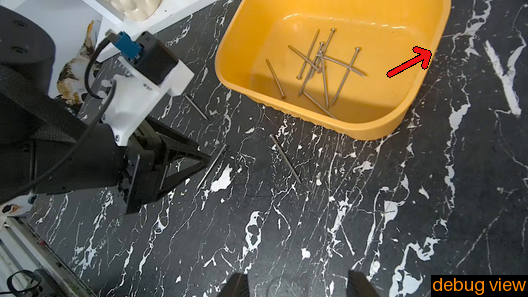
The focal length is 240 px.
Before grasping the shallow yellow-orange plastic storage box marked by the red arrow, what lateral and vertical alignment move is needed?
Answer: Right: 109 millimeters, then up: 64 millimeters.
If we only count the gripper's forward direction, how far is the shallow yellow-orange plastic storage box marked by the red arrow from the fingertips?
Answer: About 152 millimeters.
